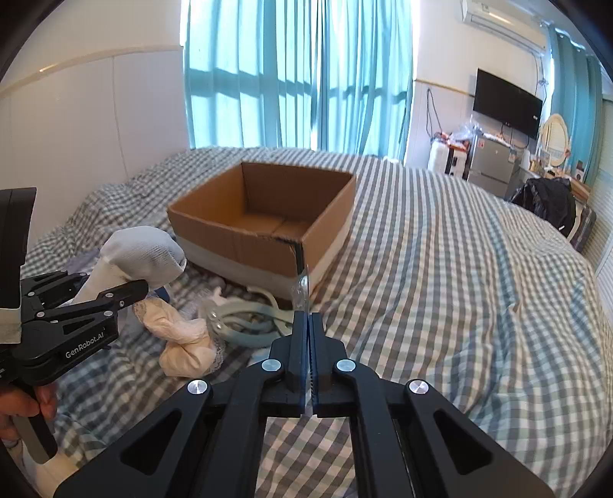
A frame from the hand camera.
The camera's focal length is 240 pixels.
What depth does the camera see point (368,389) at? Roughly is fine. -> around 6cm
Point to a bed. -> (460,287)
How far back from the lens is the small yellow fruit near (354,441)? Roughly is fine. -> I'd need a view that shows the small yellow fruit, and this one doesn't.
